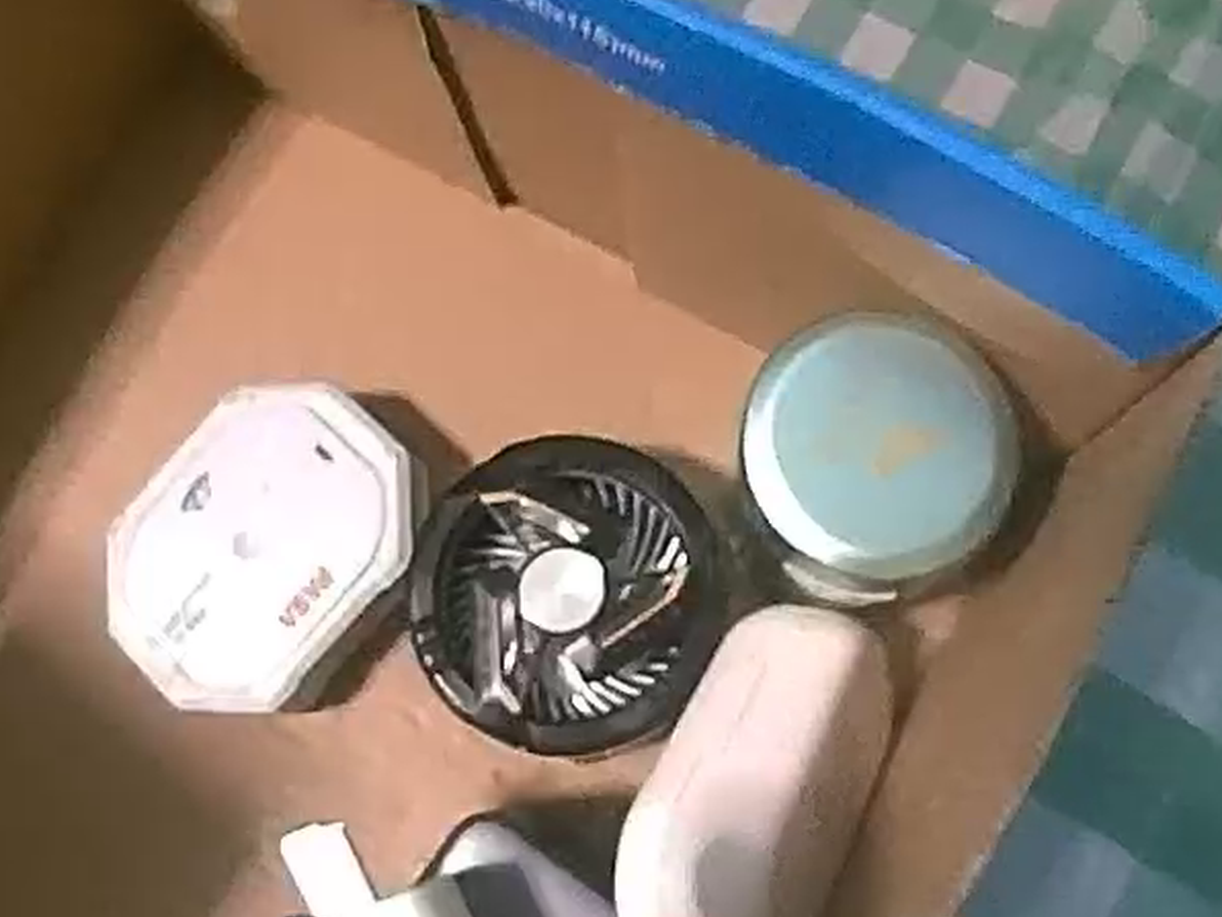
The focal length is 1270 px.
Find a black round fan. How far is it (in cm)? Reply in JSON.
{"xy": [556, 595], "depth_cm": 22.5}
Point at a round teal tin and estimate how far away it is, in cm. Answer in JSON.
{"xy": [880, 446], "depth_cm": 18.9}
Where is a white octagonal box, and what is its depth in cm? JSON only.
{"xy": [255, 548], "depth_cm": 23.8}
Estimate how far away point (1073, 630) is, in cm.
14.8
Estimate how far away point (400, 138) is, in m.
0.253
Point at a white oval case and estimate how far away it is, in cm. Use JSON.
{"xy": [749, 796], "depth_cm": 19.5}
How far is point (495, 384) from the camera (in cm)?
26.0
